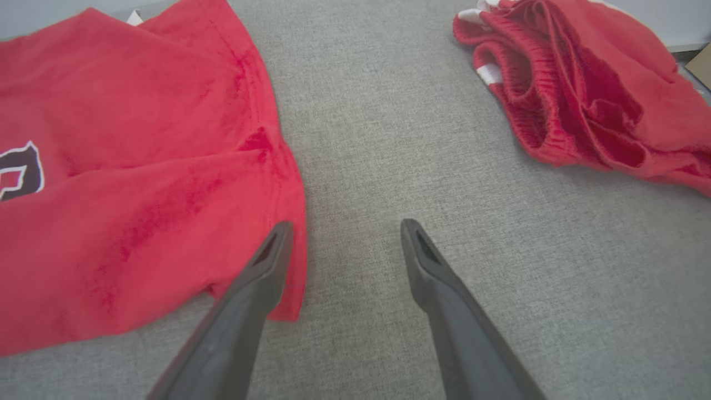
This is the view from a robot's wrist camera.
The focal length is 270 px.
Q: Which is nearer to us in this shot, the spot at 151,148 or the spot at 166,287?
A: spot at 166,287
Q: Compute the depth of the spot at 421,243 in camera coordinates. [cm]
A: 9.6
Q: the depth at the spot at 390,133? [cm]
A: 16.2
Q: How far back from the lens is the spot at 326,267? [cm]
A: 13.0
